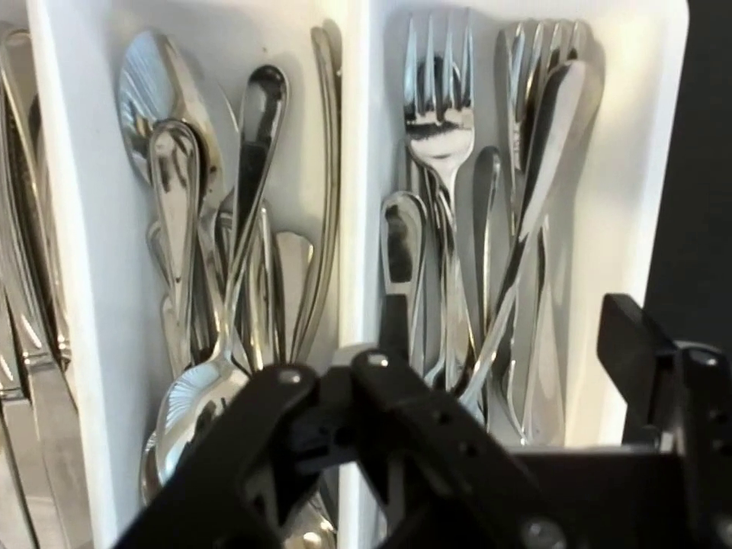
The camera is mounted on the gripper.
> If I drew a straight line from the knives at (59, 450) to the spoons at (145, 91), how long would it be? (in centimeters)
14.9 cm.
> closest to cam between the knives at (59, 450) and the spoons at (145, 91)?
The spoons.
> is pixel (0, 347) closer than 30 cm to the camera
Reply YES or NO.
YES.
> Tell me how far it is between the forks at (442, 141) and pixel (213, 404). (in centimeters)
13.1 cm.
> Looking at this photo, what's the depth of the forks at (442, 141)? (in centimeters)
20.4 cm.
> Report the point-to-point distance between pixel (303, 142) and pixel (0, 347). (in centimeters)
14.2 cm.
